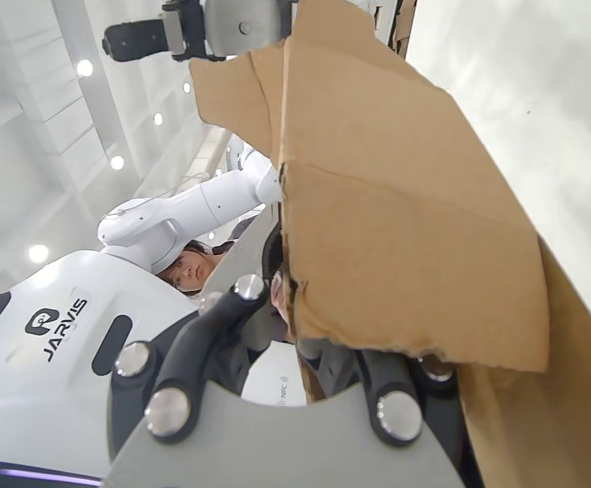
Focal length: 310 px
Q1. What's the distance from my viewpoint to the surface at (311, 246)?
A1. 2.9 inches.

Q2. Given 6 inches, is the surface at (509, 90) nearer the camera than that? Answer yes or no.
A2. No.

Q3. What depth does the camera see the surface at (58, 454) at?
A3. 12.2 inches.

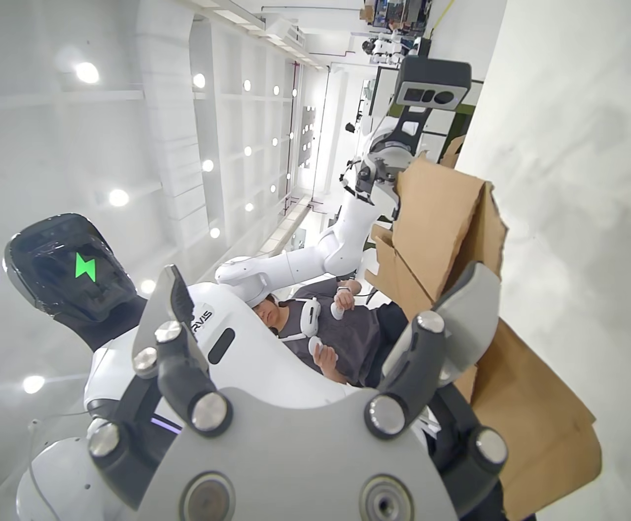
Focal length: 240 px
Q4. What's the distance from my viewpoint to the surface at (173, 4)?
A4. 141.9 inches.

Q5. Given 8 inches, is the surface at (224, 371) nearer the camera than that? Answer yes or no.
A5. No.

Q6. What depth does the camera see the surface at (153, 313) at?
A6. 3.7 inches.

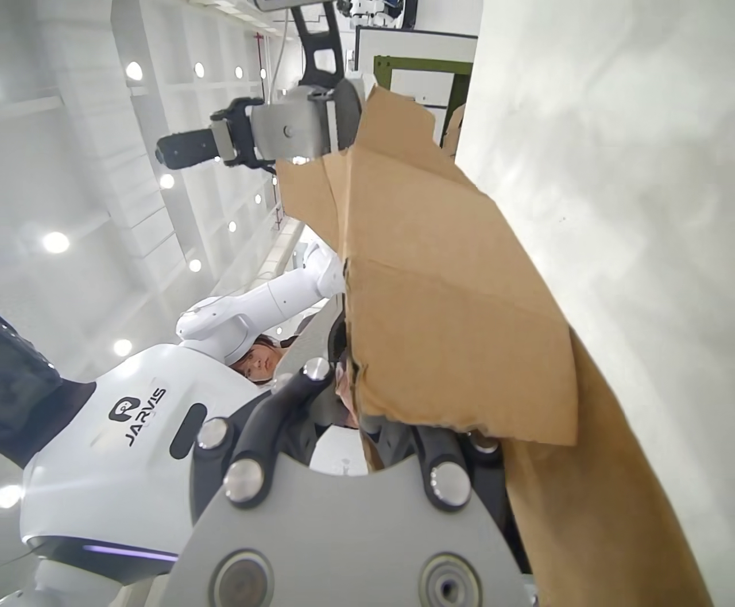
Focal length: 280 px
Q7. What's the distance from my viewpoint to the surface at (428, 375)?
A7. 2.9 inches.

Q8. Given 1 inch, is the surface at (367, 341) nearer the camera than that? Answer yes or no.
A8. No.

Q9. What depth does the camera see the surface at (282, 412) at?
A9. 2.8 inches.

